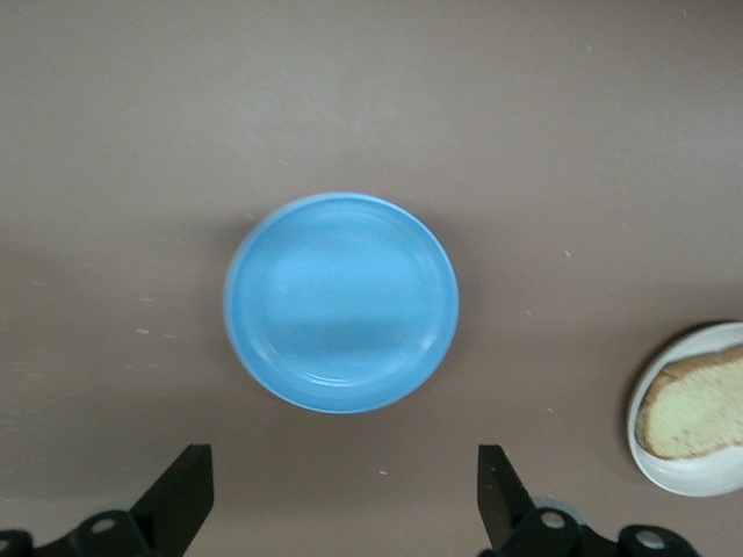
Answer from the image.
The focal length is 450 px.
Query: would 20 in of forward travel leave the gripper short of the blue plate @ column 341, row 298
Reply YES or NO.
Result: NO.
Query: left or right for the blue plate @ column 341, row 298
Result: Left.
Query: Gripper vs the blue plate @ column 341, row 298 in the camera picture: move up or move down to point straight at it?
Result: Up.
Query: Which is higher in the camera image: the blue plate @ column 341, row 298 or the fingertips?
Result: The blue plate @ column 341, row 298.
